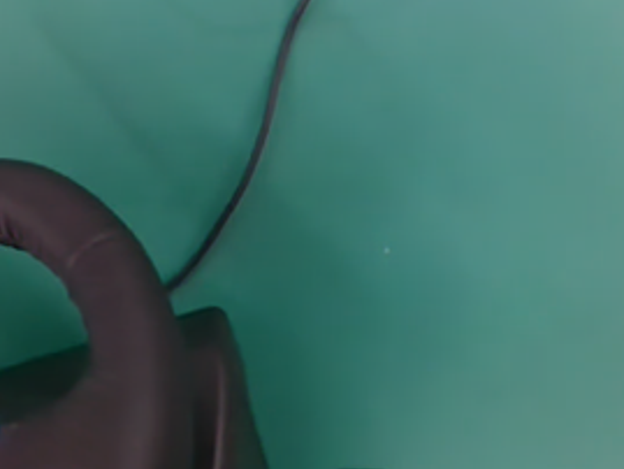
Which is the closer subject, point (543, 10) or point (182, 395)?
point (182, 395)

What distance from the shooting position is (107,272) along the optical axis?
1.015 feet

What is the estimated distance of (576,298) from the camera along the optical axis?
0.475m

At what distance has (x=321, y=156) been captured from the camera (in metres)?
0.473

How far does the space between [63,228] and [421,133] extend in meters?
0.197

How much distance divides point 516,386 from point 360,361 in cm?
7.1

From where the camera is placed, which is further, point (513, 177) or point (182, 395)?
point (513, 177)

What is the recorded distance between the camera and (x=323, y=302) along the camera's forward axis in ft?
1.577

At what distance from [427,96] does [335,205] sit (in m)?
0.064

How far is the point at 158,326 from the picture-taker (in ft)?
0.982

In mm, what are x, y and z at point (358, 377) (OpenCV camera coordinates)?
(21, 66, 484)

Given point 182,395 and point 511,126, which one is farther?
point 511,126

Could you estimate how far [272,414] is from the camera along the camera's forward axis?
0.487 m

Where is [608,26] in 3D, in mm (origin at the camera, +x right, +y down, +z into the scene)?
(128, -90, 460)

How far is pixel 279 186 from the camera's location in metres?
0.475

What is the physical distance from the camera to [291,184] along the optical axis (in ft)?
1.559

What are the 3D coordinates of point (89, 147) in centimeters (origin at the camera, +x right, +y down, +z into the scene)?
(-10.3, -4.0, 47.7)

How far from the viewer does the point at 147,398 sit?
0.935ft

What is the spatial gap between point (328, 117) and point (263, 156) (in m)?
0.034

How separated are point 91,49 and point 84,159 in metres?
0.050

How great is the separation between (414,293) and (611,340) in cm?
8.9
